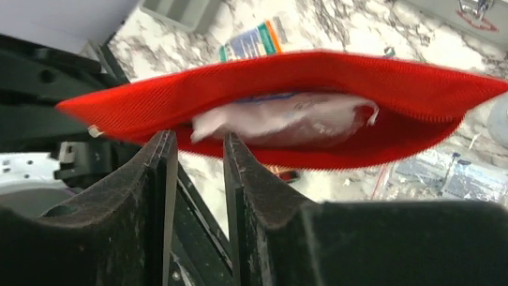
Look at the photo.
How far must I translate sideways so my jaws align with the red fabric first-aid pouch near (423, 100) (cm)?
Something like 8.7 cm to the right.
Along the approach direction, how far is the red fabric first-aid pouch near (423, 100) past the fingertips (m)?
I'd say 0.007 m.
